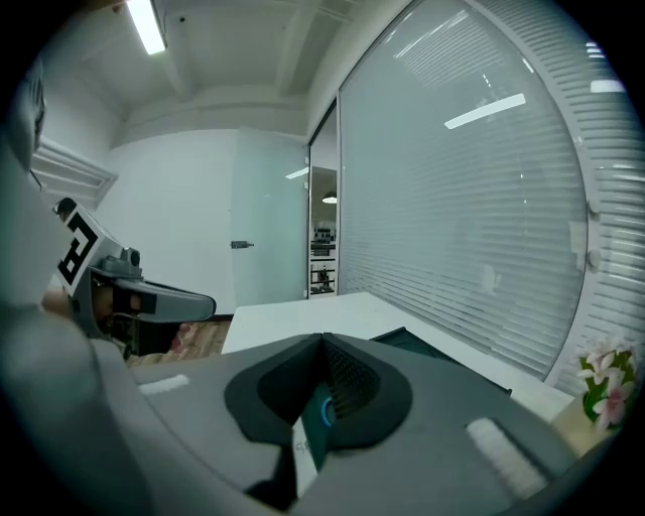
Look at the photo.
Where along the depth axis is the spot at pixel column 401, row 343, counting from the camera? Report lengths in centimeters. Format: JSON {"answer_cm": 27.8}
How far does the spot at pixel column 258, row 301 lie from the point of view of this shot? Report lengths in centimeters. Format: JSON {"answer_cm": 177.2}
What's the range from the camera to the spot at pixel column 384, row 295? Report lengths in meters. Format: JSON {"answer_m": 0.699}
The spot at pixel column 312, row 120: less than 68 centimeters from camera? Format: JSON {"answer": false}
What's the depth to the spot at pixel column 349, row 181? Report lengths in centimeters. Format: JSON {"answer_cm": 95.6}
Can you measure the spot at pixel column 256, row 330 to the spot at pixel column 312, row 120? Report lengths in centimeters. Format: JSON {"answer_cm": 229.8}
